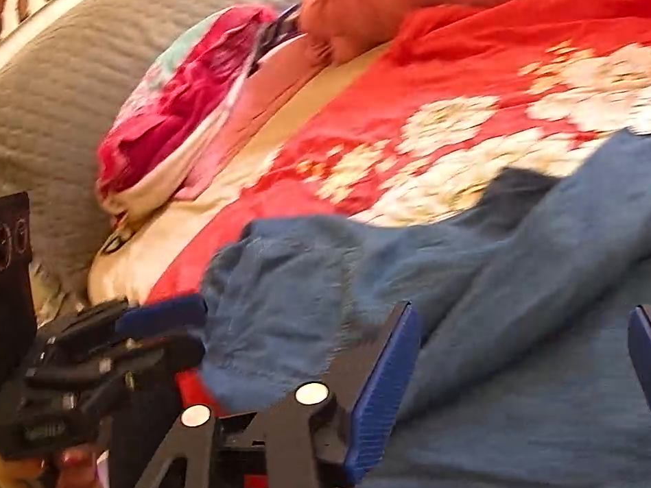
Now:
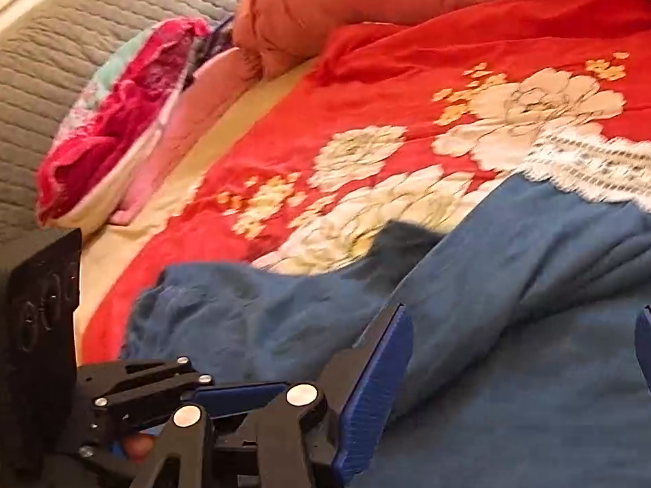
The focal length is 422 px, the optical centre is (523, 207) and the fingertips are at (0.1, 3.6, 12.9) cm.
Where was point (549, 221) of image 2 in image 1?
out of view
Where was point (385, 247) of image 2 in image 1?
[498, 195]
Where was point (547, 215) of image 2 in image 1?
out of view
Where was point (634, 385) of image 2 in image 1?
out of view
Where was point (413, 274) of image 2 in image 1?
[536, 212]
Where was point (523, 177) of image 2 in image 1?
[629, 131]
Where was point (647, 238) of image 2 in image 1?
out of view
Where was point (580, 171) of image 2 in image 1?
out of view
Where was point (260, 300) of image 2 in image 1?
[363, 248]
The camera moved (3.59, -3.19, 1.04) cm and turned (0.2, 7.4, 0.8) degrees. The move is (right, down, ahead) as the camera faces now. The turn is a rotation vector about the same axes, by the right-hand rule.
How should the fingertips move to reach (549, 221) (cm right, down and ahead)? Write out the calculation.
Same point in image 1: out of view, so can't triangulate
Depth by eye ~ 23.8 cm
Right of the camera = (x - centre x) * depth / focal length = (549 - 523) * 23.8 / 422 = 1.5 cm
Down from the camera = (y - centre y) * depth / focal length = (221 - 207) * 23.8 / 422 = 0.8 cm
Offset = (right, down, depth) - fingertips = (1.5, 0.8, 23.8) - (0.1, 3.6, 12.9) = (1.4, -2.8, 10.9) cm
Would closing now pinch that exact spot? no
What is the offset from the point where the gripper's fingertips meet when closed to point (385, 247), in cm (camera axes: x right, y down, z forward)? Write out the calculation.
Same point in image 1: (498, 195)
Lens distortion: too large to triangulate
Depth by eye ~ 25.6 cm
Right of the camera ~ -8.8 cm
Down from the camera ~ 2.5 cm
Offset = (right, down, depth) - fingertips = (-8.8, 2.5, 25.6) - (0.1, 3.6, 12.9) = (-8.9, -1.1, 12.7) cm
Would closing now pinch that exact spot? no
